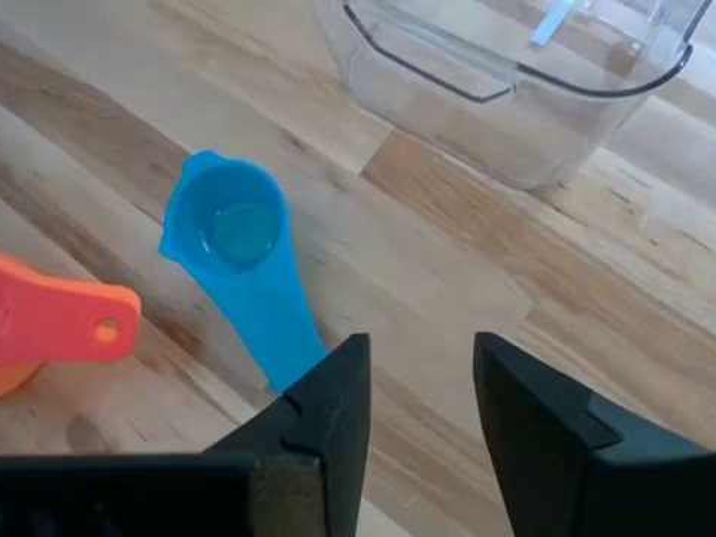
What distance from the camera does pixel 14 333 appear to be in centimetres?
21.5

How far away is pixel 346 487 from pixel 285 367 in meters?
0.169

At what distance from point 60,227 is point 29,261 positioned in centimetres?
2.6

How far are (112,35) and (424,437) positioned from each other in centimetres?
31.4

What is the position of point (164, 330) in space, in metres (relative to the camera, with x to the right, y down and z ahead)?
(-0.103, 0.033, 0.264)

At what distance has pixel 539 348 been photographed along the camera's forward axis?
0.237 metres

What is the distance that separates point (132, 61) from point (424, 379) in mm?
267

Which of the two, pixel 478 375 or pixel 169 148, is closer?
pixel 478 375

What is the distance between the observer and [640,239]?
0.803 ft

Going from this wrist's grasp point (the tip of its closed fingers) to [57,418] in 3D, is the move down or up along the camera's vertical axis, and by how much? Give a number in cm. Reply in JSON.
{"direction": "down", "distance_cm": 5.9}

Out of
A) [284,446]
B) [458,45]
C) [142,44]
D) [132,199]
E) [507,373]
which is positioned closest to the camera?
[284,446]

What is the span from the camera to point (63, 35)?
325 mm

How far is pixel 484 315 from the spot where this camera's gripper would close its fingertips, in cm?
14.5

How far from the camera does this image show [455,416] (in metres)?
0.234

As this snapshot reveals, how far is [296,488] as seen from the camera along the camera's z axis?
46 millimetres

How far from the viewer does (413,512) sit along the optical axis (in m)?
0.225

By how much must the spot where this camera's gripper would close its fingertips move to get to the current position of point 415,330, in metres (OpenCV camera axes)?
(0.014, 0.013, 0.139)

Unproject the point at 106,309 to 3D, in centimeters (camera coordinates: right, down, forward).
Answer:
(-11.4, 1.9, 22.4)

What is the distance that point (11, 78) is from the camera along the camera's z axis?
32.1 cm

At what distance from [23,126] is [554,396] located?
35.4cm

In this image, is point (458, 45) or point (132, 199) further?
point (132, 199)

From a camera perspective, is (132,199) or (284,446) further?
(132,199)

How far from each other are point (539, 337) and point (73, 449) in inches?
9.62

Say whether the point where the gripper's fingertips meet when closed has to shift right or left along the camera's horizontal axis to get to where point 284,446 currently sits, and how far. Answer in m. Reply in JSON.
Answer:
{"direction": "left", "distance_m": 0.025}

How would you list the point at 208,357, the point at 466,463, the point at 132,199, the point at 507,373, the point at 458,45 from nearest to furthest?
the point at 507,373
the point at 458,45
the point at 466,463
the point at 208,357
the point at 132,199

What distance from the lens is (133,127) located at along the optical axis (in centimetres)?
30.0

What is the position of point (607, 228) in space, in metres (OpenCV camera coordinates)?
(0.132, -0.021, 0.248)
